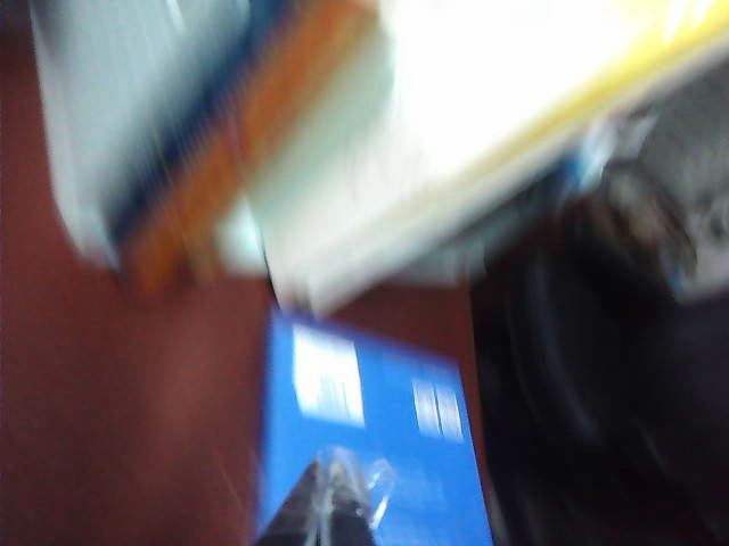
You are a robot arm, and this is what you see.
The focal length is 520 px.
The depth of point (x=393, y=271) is 47.2 cm.
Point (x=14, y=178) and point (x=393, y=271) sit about 28.9 cm from each other.
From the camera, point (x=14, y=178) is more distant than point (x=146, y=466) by 4.2 cm.
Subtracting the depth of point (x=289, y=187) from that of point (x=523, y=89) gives -6.5 cm.
